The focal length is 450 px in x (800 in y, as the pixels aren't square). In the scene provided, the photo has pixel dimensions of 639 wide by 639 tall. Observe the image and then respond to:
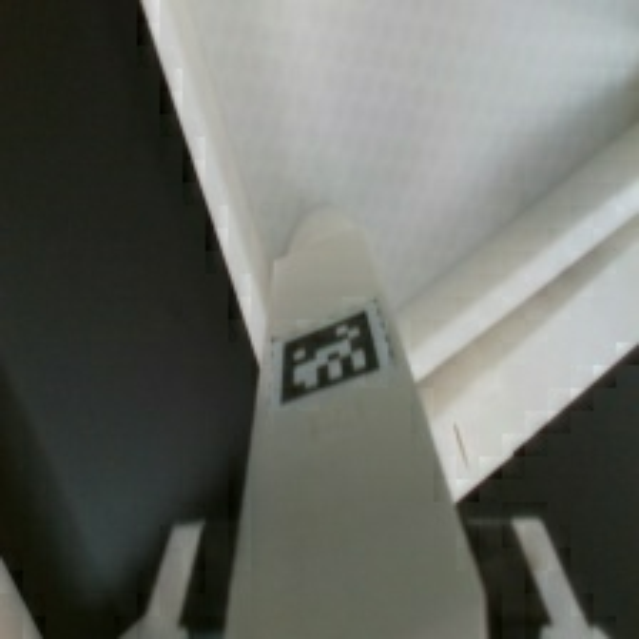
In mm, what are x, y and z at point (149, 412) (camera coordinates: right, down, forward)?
(-71, 22, 184)

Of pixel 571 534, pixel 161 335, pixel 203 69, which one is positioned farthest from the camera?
pixel 571 534

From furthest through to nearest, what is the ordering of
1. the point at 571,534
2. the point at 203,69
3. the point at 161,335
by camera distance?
the point at 571,534, the point at 161,335, the point at 203,69

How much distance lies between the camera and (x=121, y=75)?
0.528 feet

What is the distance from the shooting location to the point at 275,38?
158mm

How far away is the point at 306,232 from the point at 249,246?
0.081 feet

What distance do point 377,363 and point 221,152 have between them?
85 millimetres

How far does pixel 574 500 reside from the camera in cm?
19.7

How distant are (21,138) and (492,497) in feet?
0.663

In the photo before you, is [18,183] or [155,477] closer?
[18,183]

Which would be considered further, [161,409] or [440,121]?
[161,409]

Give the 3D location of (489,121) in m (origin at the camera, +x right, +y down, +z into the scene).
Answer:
(0.060, -0.040, 0.165)

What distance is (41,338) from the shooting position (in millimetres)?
178

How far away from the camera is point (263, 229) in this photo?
17.0cm

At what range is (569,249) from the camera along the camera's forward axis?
0.490 ft

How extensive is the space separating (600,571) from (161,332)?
7.90 inches

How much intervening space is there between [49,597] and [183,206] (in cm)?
12.0

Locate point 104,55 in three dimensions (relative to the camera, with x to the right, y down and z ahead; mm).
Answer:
(-78, -51, 160)

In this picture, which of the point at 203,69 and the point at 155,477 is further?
the point at 155,477

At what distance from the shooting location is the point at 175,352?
0.590 ft

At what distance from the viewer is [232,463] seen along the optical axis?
0.189 m

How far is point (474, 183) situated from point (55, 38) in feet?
0.503

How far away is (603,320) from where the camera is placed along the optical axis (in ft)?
0.502
